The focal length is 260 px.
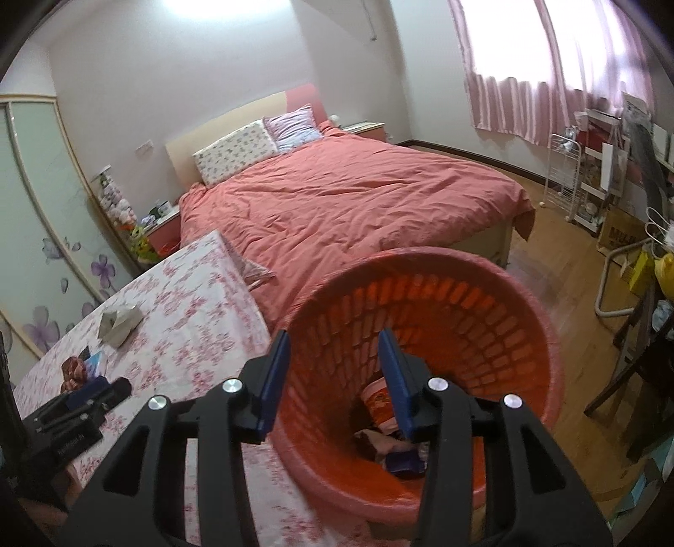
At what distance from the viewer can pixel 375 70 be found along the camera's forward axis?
7.143 feet

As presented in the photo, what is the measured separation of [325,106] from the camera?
2.218m

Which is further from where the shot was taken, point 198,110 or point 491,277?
point 198,110

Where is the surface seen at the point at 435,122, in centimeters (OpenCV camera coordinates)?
(110.9, -169.6, 236.3)

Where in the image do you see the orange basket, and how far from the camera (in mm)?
(527, 295), 202 mm

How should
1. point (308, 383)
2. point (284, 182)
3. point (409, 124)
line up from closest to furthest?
point (308, 383), point (284, 182), point (409, 124)

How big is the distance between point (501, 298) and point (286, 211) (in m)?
0.997

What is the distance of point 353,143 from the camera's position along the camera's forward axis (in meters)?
1.674

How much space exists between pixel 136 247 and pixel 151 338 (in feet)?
7.482

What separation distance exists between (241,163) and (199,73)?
1.037m

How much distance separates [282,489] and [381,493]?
0.070 metres

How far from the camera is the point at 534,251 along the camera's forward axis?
1.147 meters

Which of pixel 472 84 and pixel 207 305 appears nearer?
pixel 207 305

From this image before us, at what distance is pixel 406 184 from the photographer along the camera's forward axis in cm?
98.4

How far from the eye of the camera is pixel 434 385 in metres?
0.075

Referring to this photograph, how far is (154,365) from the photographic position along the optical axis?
0.248 m

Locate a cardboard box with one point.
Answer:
(622, 236)

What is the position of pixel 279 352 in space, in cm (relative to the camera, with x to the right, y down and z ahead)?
(-2.3, 3.2, 10.2)

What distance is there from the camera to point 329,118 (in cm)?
228.7
